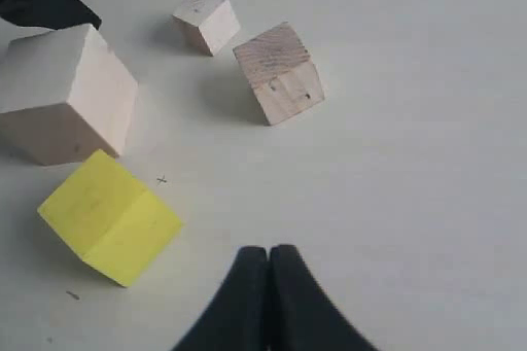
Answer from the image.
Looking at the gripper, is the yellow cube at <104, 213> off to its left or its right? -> Left
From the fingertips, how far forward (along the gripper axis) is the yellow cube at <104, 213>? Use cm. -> 19.2 centimetres
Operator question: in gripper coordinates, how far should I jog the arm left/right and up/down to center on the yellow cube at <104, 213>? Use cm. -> Left 10.0 centimetres; down 8.3 centimetres
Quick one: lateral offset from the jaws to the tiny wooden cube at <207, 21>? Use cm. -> Left 4.5 centimetres
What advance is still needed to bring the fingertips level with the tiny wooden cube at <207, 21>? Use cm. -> 35.6 centimetres
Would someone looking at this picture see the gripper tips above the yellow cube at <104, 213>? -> No
